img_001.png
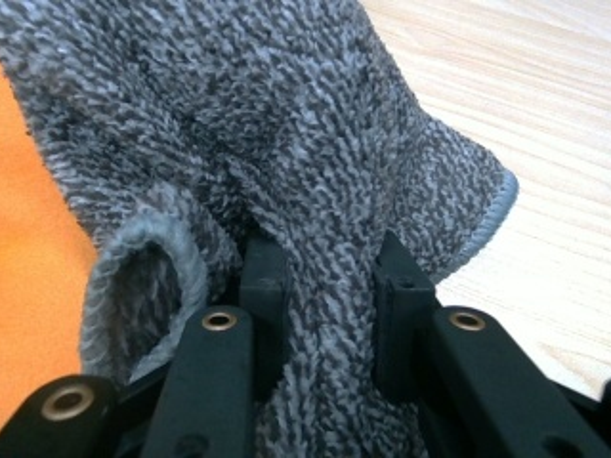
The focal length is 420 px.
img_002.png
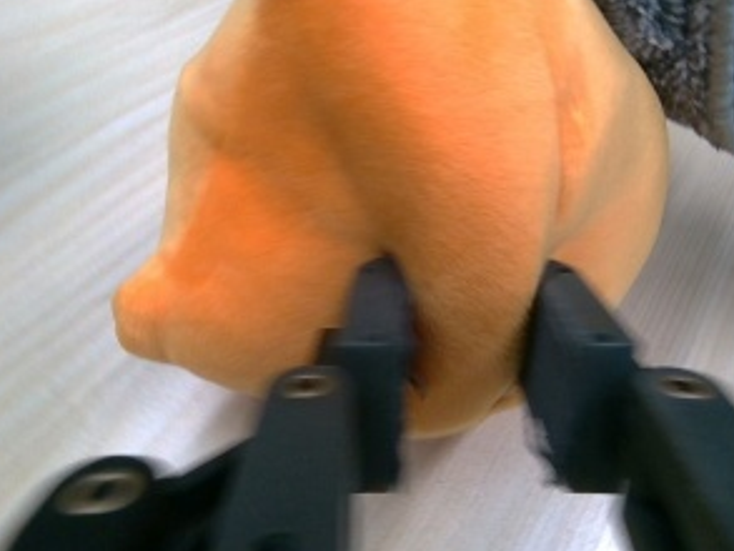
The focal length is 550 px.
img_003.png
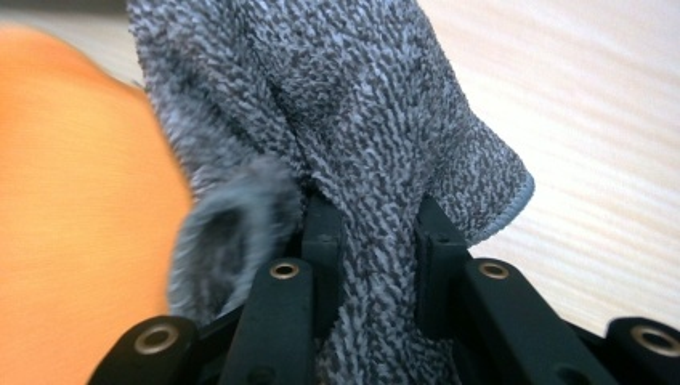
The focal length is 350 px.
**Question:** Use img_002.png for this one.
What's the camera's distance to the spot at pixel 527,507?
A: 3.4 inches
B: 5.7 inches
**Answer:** B

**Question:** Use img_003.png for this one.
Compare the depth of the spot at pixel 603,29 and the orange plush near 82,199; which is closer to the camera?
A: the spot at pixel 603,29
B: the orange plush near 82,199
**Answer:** B

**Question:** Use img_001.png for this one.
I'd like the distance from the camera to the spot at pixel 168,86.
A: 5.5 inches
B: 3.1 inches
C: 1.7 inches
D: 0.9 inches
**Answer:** B

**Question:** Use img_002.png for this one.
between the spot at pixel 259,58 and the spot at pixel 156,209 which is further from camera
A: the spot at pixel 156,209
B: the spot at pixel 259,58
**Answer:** A

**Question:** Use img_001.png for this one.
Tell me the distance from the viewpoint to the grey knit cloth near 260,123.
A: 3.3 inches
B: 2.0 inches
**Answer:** A

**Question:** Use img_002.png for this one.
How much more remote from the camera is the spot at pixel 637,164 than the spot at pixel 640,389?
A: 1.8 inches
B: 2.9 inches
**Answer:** A

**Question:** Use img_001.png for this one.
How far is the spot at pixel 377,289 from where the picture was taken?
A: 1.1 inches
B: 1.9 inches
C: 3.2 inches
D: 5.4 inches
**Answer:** C

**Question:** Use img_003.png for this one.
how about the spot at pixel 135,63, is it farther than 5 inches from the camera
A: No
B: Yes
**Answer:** B

